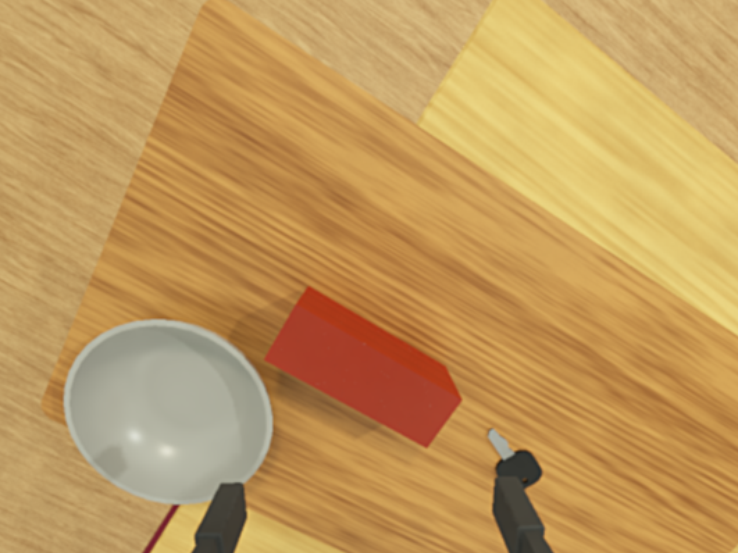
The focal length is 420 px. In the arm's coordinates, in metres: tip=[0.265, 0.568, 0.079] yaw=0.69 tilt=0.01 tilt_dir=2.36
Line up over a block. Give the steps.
Block: at (364, 367)
Going straight down, the gripper lands at: (368, 388)
Offset right in the image ≈ -0.001 m
Offset up in the image ≈ 0.011 m
Image right, in the arm's axes = (cos(yaw), sin(yaw)) = (cos(0.69), sin(0.69)) = (0.771, 0.637)
Image up, in the arm's axes = (-sin(yaw), cos(yaw)) = (-0.637, 0.771)
Move = offset right × image right + offset up × image up = -0.001 × (0.771, 0.637) + 0.011 × (-0.637, 0.771) = (-0.008, 0.008) m
Target = tip + move = (0.265, 0.568) + (-0.008, 0.008) = (0.257, 0.576) m
Distance to move = √((-0.008)² + 0.008²) = 0.011 m
Already lined up (within 0.02 m)? 0.011 < 0.02, so yes
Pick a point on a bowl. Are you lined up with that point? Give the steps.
Bowl: at (168, 410)
Going straight down, the gripper lands at: (368, 388)
Offset right in the image ≈ -0.124 m
Offset up in the image ≈ -0.032 m
Image right, in the arm's axes = (cos(yaw), sin(yaw)) = (cos(0.69), sin(0.69)) = (0.771, 0.637)
Image up, in the arm's axes = (-sin(yaw), cos(yaw)) = (-0.637, 0.771)
Move = offset right × image right + offset up × image up = -0.124 × (0.771, 0.637) + (-0.032) × (-0.637, 0.771) = (-0.075, -0.104) m
Target = tip + move = (0.265, 0.568) + (-0.075, -0.104) = (0.190, 0.464) m
Distance to move = √((-0.075)² + (-0.104)²) = 0.128 m
Lined up (within 0.02 m)? 0.128 ≥ 0.02, so no
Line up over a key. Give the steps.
Key: at (514, 461)
Going straight down, the gripper lands at: (368, 388)
Offset right in the image ≈ 0.097 m
Offset up in the image ≈ -0.075 m
Image right, in the arm's axes = (cos(yaw), sin(yaw)) = (cos(0.69), sin(0.69)) = (0.771, 0.637)
Image up, in the arm's axes = (-sin(yaw), cos(yaw)) = (-0.637, 0.771)
Move = offset right × image right + offset up × image up = 0.097 × (0.771, 0.637) + (-0.075) × (-0.637, 0.771) = (0.123, 0.004) m
Target = tip + move = (0.265, 0.568) + (0.123, 0.004) = (0.388, 0.572) m
Distance to move = √(0.123² + 0.004²) = 0.123 m
Already lined up (within 0.02 m)? 0.123 ≥ 0.02, so no
